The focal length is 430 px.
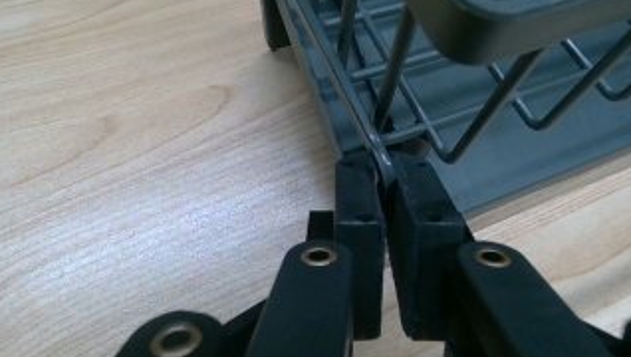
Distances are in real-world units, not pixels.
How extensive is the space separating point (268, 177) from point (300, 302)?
0.308ft

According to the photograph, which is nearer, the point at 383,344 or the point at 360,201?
the point at 360,201

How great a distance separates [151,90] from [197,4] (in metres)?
0.05

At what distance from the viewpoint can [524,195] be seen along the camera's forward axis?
0.487 feet

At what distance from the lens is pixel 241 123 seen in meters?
0.16

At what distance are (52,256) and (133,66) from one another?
0.249 ft

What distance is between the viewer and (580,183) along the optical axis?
0.15 meters

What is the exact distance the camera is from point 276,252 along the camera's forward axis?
14.2 centimetres

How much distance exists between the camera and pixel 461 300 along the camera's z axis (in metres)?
0.07

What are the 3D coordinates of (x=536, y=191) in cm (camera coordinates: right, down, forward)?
(8.0, 0.5, 15.1)

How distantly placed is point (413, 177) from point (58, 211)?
11.8cm

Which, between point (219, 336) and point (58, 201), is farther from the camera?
point (58, 201)

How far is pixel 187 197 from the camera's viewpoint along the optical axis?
0.486ft

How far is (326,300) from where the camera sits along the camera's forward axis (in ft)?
0.20

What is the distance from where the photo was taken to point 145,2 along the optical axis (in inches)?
7.19

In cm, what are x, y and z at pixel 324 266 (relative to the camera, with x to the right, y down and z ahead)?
(0.2, 1.4, 6.9)

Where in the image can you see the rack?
(534, 16)

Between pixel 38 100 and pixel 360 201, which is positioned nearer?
pixel 360 201
